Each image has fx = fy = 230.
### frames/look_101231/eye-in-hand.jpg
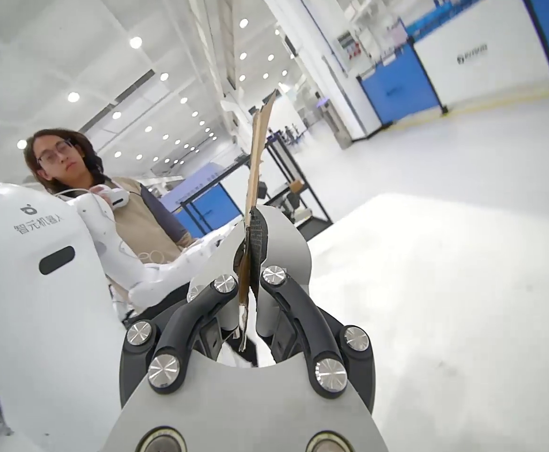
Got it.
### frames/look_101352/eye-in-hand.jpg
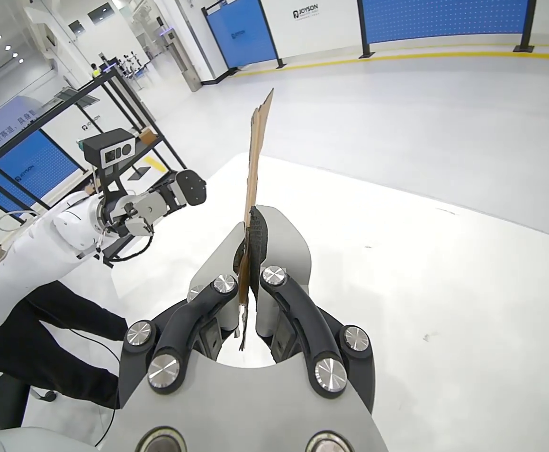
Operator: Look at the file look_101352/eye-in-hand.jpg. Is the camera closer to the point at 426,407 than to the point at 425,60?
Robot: Yes
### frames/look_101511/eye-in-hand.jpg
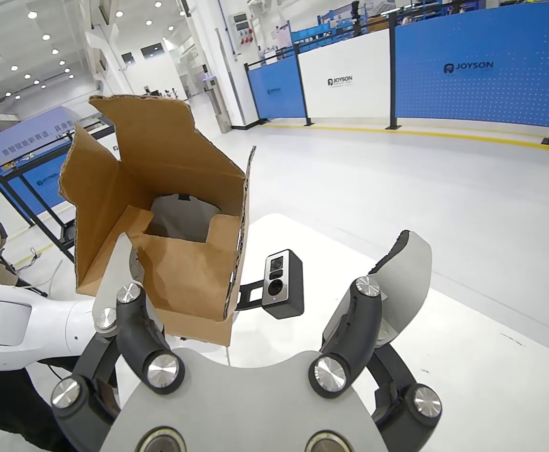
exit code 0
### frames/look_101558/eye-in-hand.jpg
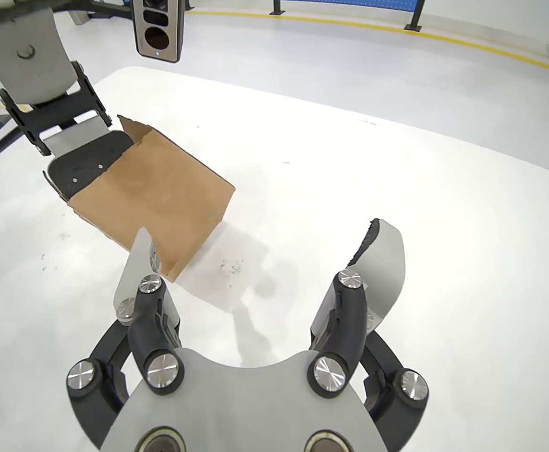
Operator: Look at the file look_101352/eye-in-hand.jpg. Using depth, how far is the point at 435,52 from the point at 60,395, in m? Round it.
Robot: Around 4.0m
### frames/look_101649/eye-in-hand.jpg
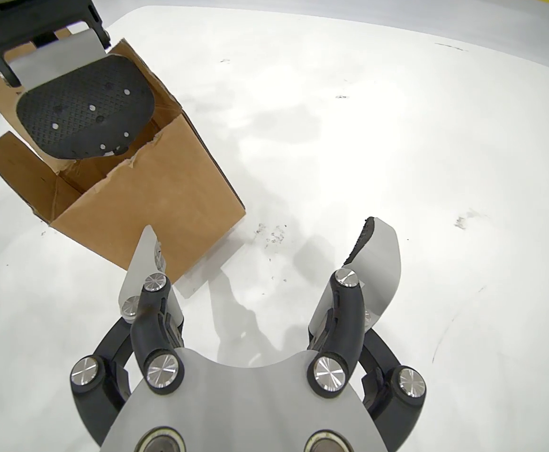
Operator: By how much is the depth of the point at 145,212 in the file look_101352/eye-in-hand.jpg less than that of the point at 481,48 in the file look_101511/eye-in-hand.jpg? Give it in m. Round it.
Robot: 1.6m
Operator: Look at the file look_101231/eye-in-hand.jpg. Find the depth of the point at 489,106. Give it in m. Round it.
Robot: Around 2.5m
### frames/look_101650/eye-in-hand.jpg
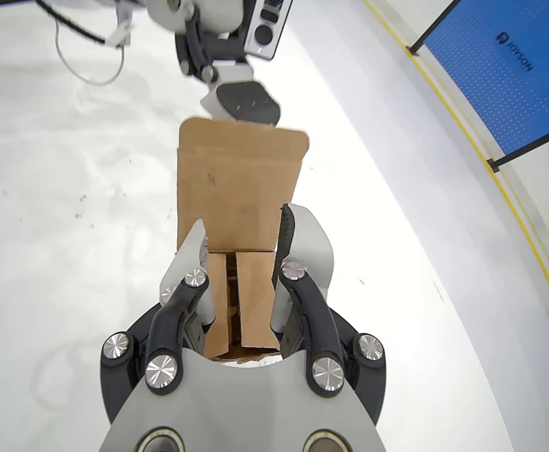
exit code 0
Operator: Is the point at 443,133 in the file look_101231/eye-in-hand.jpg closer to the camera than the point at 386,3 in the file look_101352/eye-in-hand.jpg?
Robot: No
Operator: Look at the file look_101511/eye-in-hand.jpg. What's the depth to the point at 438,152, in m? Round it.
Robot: Around 2.2m
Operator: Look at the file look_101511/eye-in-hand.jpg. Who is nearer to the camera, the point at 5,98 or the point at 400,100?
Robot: The point at 400,100
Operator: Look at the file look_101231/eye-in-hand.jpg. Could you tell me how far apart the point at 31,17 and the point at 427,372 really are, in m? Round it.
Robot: Around 4.2m
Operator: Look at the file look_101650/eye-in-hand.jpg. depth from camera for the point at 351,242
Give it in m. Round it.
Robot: Around 0.3m
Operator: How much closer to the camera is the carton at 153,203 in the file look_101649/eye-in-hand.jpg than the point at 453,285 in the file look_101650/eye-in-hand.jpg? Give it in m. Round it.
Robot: 1.3m
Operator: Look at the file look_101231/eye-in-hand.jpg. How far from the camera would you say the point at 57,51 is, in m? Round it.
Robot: Around 2.5m
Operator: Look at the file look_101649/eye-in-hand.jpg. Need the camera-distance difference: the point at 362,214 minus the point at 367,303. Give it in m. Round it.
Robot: Around 0.1m
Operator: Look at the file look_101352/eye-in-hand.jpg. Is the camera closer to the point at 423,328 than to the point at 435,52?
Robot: Yes
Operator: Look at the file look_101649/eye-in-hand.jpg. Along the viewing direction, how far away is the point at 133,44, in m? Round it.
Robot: Around 0.4m
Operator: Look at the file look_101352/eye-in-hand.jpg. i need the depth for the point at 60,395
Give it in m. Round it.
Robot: Around 1.2m
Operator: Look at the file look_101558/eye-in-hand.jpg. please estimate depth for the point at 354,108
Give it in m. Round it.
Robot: Around 1.5m
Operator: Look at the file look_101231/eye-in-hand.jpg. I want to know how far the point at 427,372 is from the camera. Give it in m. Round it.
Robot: Around 0.3m
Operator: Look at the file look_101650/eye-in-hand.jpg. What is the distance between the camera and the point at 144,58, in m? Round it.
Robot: Around 0.3m
